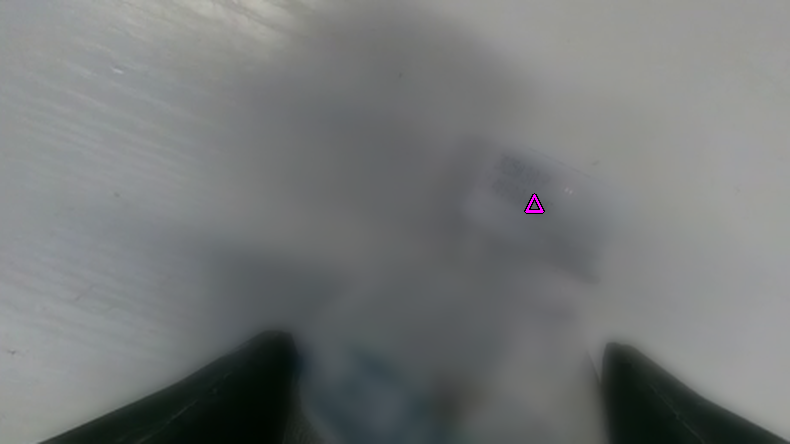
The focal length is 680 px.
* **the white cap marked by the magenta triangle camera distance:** 17 cm.
